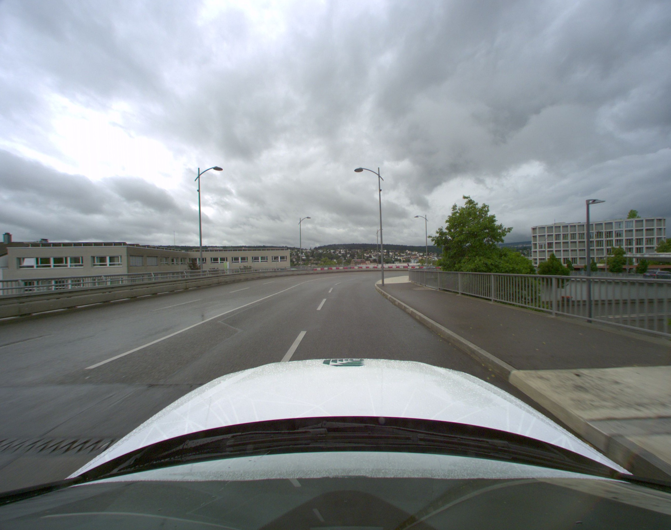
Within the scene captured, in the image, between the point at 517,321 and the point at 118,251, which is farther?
the point at 118,251

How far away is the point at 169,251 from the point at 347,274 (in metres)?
39.7

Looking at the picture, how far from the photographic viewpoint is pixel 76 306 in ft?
31.0

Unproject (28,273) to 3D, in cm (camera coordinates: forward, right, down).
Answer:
(3564, -4424, 135)

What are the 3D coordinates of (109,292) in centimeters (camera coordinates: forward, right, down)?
(1094, -1004, 126)

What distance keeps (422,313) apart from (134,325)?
790cm

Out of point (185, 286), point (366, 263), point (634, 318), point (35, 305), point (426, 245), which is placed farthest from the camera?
point (366, 263)

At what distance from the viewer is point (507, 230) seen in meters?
12.9

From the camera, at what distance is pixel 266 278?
95.5 ft

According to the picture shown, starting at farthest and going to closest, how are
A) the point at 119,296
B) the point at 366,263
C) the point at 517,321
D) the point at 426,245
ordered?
the point at 366,263 → the point at 426,245 → the point at 119,296 → the point at 517,321

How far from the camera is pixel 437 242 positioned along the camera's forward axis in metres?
14.0

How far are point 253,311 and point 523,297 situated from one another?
48.0m

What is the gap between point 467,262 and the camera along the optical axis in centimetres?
1254

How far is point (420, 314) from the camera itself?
7.09 meters

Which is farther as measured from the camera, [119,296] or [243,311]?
[119,296]

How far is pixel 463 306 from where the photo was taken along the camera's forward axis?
26.2 feet

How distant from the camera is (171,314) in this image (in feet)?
27.2

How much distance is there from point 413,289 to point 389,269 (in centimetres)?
3972

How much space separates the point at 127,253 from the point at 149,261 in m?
6.92

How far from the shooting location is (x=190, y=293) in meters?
14.6

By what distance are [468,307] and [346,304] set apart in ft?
14.3

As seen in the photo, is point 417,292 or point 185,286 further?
point 185,286

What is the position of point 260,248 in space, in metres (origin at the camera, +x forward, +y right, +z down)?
(67.63, -21.52, -4.09)
